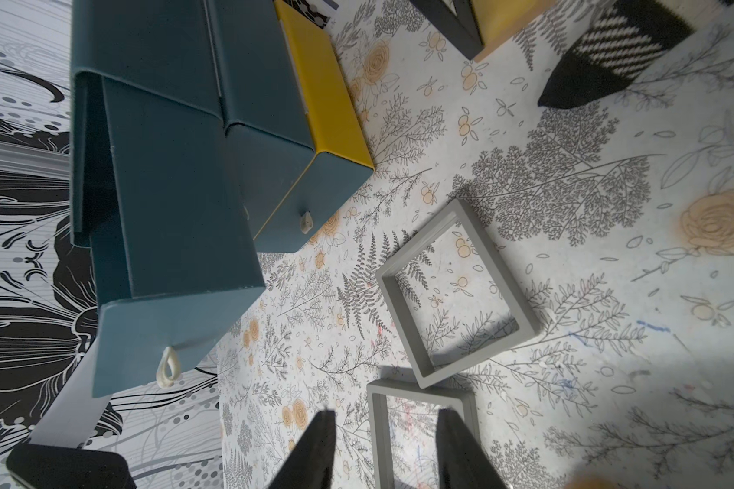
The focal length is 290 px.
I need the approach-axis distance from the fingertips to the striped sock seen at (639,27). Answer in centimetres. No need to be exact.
12 cm
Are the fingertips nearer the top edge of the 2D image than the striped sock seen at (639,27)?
nope
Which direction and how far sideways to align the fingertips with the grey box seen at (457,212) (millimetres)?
right: 54 mm
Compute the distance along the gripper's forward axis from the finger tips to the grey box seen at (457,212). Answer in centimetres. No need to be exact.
16 cm
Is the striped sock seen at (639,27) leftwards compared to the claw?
nope
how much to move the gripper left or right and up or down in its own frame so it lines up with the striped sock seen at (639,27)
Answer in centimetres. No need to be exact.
right: 13 cm, up: 12 cm
